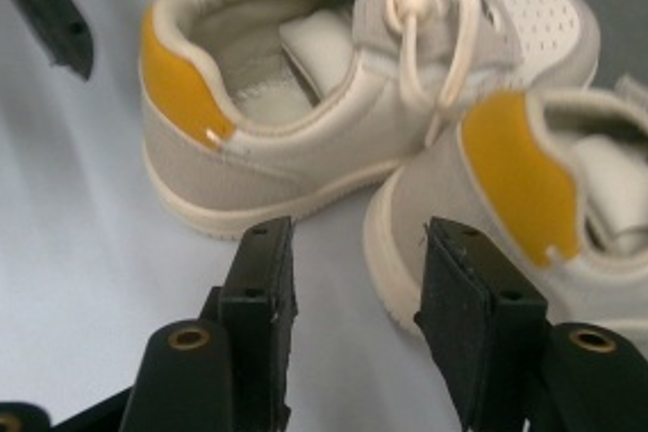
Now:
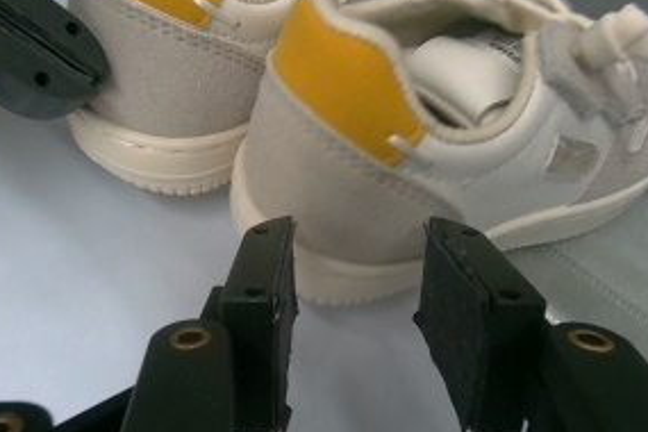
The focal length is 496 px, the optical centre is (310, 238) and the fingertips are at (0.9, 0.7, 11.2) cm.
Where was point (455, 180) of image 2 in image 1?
[583, 292]
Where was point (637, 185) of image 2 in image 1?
out of view
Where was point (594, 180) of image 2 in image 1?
out of view
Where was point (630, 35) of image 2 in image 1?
out of view
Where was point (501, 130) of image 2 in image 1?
[639, 264]
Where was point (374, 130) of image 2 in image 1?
[538, 238]
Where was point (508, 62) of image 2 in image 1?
out of view
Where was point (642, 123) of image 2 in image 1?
out of view
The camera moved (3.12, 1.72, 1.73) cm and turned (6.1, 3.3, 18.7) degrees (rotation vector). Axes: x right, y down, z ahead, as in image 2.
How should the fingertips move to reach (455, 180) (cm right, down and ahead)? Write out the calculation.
In image 1: (583, 292)
Lens distortion: small
Corrected for the turn = (583, 292) rotated by (-6.1, -3.3, -18.7) degrees = (560, 258)
Shift in x = 560 − 455 = 105 px
Pixels from centre = 560 − 310 = 250 px
Depth = (focal length × move right − pixels from centre × move ahead) / shift = (496 × 3.12 − 250 × 1.73) / 105 = (1547.52 − 432.5) / 105 = 1115.02 / 105 = 10.6 cm
Right of the camera = (x − centre x) × depth / focal length = (455 − 310) × 10.6 / 496 = 3.1 cm
Down from the camera = (y − centre y) × depth / focal length = (180 − 238) × 10.6 / 496 = -1.2 cm
Offset = (right, down, depth) − fingertips = (3.1, -1.2, 10.6) − (0.9, 0.7, 11.2) = (2.2, -1.9, -0.6) cm
Between the fingers? no
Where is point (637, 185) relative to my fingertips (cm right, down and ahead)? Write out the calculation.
In image 1: out of view, so can't triangulate
Depth ≈ 15.4 cm
Right of the camera ≈ 10.3 cm
Down from the camera ≈ -1.7 cm
Offset = (right, down, depth) − fingertips = (10.3, -1.7, 15.4) − (0.9, 0.7, 11.2) = (9.4, -2.4, 4.2) cm
Between the fingers? no
